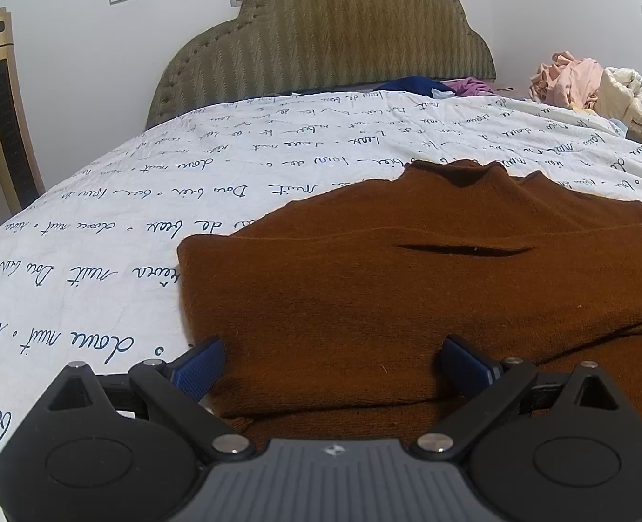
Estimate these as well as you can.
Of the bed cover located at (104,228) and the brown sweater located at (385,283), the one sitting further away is the bed cover.
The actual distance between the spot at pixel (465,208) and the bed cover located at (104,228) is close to 12.3 in.
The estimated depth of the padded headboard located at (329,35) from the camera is 47.8 in.
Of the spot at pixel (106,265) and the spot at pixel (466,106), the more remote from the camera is the spot at pixel (466,106).
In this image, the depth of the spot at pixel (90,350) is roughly 6.3 in.
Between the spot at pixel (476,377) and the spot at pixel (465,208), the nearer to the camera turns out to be the spot at pixel (476,377).
